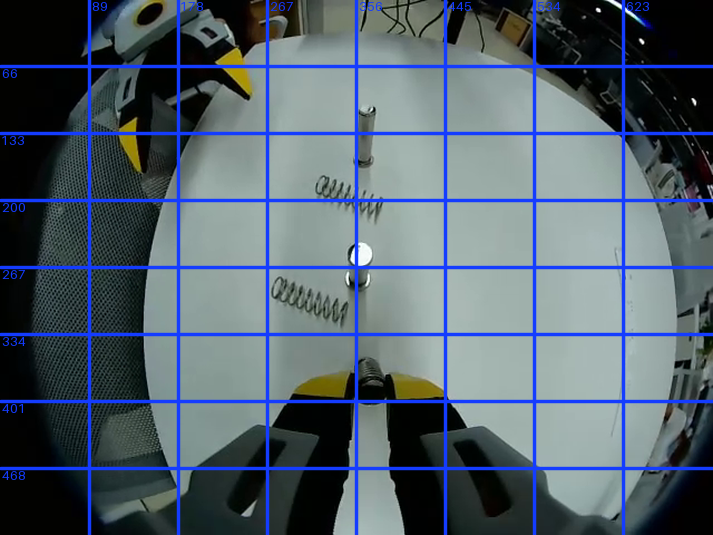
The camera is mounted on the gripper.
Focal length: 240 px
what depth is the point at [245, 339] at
14.8 centimeters

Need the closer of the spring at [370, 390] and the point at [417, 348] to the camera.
the spring at [370, 390]

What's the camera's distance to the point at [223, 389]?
13.7 centimeters

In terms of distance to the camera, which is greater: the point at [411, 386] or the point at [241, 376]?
the point at [241, 376]

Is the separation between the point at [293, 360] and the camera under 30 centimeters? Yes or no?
yes

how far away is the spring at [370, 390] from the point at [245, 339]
9.7 centimeters

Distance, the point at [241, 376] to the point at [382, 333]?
10.7 centimeters

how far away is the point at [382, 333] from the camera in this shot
15.4 centimeters

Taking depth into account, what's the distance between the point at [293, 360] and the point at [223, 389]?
6.4 centimeters

